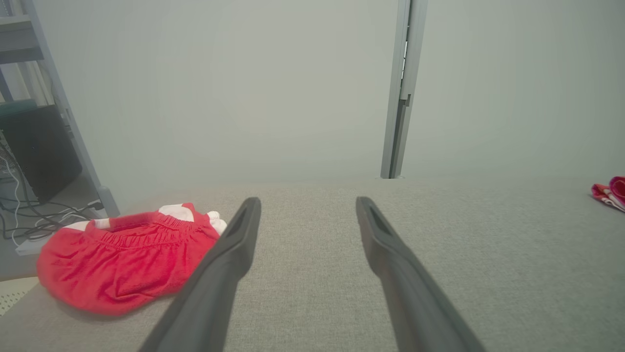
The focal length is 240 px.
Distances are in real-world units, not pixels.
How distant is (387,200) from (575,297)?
0.237m

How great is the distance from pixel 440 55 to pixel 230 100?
0.592 meters

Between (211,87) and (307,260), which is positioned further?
(211,87)

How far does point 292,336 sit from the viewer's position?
0.201 metres

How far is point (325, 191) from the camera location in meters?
0.437

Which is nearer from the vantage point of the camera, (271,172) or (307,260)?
(307,260)

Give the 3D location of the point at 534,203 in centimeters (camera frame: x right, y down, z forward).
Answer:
(35.3, 2.5, 36.9)

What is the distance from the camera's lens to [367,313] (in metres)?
0.216

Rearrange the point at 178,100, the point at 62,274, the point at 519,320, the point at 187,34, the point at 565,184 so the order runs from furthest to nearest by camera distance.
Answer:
the point at 178,100 → the point at 187,34 → the point at 565,184 → the point at 62,274 → the point at 519,320

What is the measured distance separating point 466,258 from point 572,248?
0.141 metres

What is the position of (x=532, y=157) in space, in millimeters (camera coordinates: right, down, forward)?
(723, -99, 761)

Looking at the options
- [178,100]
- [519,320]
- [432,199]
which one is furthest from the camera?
[178,100]

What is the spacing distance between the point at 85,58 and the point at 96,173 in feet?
1.176

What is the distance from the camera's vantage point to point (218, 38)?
0.613 metres

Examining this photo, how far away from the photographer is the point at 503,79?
65.8cm

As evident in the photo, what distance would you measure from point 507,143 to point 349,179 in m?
0.511

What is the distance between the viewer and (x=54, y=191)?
52.27 inches

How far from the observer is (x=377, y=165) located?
2.552ft

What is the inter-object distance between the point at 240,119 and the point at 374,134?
40.3 centimetres

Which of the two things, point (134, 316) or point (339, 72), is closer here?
point (134, 316)

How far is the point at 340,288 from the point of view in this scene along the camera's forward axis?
0.240 metres

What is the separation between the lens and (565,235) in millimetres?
294

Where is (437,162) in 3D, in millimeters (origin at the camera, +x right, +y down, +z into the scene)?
(408, -83, 774)
